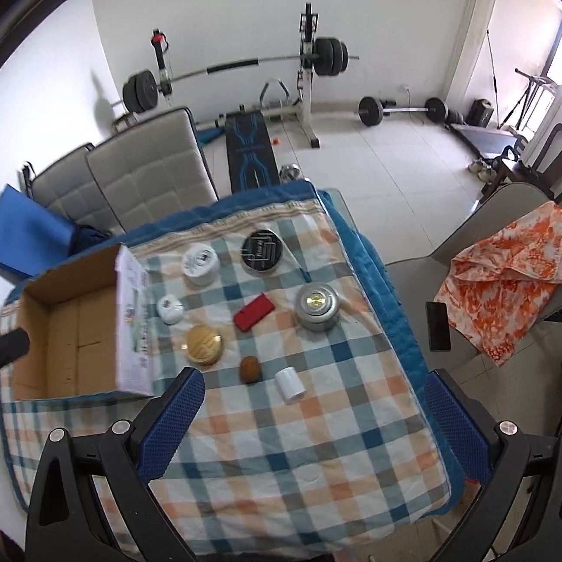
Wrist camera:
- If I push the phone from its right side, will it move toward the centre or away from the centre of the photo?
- toward the centre
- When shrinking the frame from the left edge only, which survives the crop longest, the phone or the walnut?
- the phone
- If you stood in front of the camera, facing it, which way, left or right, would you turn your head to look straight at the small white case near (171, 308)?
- right
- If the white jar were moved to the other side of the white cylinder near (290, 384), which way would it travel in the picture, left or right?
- right
